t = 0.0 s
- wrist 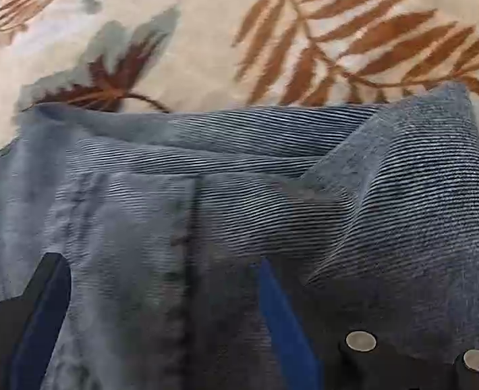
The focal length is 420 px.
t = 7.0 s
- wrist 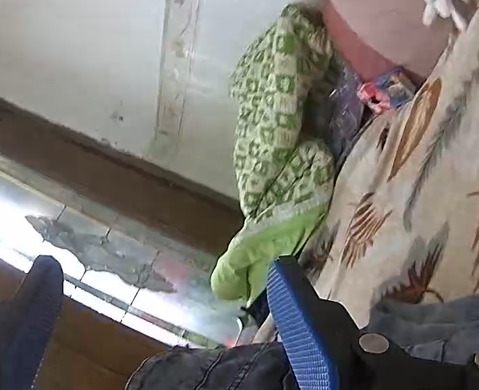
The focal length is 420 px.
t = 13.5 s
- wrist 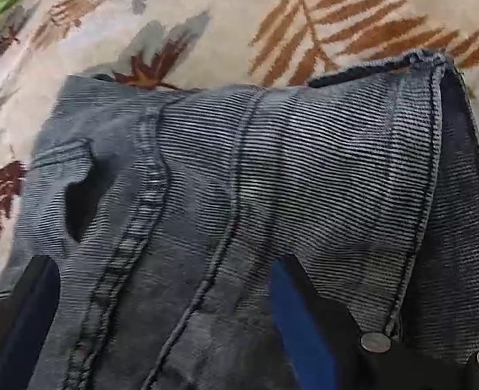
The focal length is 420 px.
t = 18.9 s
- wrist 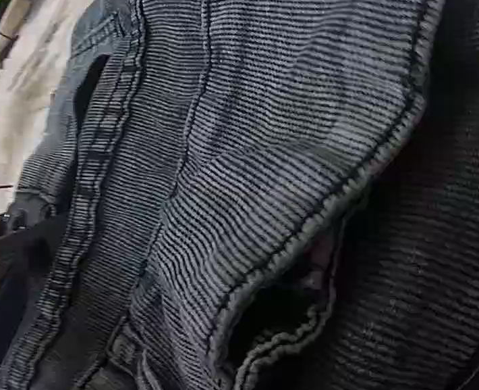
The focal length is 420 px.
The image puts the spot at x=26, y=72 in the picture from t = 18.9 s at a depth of 453 mm.
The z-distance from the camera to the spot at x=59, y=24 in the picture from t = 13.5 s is 428 mm.
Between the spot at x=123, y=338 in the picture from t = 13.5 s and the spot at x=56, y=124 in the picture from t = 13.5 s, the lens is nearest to the spot at x=123, y=338 in the picture from t = 13.5 s.
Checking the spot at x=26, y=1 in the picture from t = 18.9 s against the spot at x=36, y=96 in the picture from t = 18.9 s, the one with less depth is the spot at x=36, y=96 in the picture from t = 18.9 s.
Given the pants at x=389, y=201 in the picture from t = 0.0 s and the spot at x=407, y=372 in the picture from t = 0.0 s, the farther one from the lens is the pants at x=389, y=201 in the picture from t = 0.0 s.
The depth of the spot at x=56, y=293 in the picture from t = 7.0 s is 102 mm.
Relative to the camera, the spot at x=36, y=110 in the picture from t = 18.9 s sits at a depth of 359 mm.
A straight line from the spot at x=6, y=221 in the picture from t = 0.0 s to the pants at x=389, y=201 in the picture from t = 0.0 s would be 204 mm long.
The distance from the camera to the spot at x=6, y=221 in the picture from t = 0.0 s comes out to 215 mm.
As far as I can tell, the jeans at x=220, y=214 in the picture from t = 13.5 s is 150 mm from the camera.
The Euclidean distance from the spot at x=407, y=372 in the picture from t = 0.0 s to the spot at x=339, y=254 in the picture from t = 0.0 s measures 55 mm.
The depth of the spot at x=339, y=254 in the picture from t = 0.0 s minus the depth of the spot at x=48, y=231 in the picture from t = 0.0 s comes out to -69 mm.
